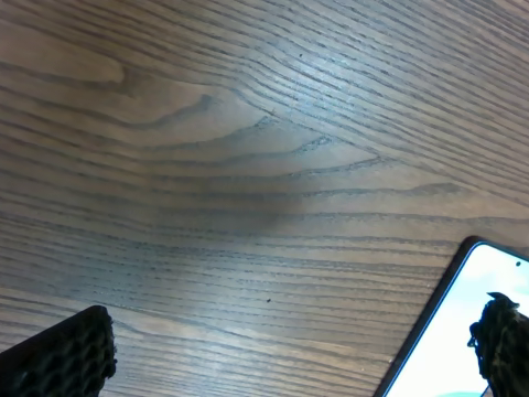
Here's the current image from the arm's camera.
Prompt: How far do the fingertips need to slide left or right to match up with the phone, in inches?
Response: Right by 4.0 inches.

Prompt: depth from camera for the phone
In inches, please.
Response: 9.5 inches.

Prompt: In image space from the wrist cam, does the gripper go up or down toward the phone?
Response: Down.

